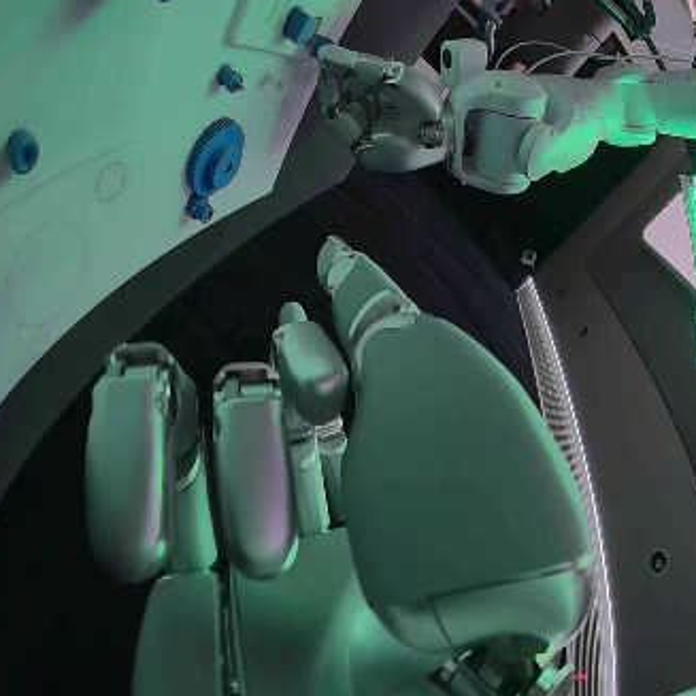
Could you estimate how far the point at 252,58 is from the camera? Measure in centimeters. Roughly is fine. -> Approx. 18 cm.
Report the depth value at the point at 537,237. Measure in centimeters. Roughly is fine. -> Approx. 256 cm.
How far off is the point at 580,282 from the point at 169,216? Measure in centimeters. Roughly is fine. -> Approx. 271 cm.
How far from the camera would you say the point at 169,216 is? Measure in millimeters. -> Approx. 216 mm.
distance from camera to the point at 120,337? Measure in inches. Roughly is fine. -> Approx. 10 in.
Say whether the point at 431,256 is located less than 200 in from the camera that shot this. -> Yes.
